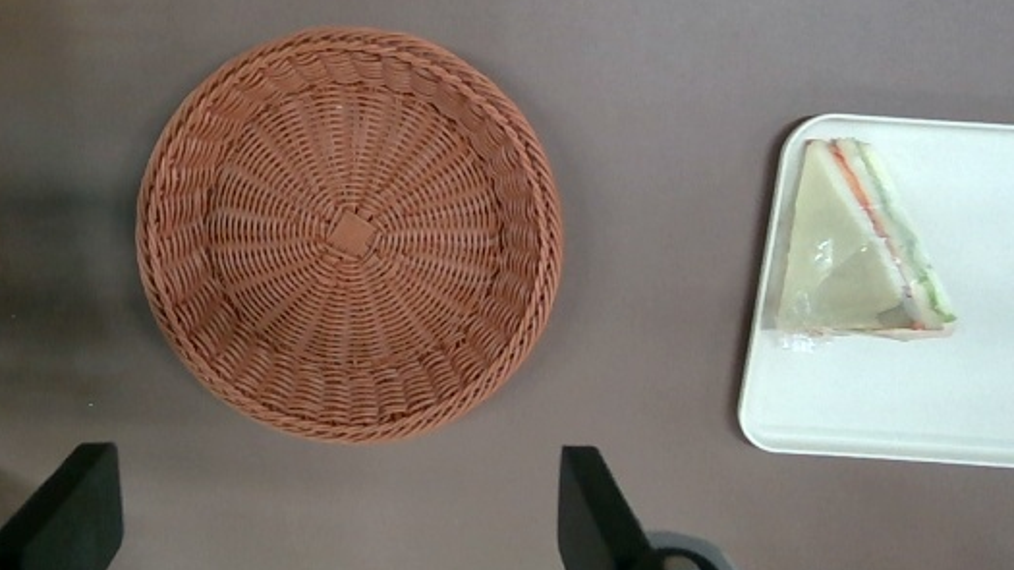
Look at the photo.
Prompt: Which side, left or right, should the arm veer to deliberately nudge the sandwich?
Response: Right.

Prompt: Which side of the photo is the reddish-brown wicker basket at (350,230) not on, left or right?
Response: Right.

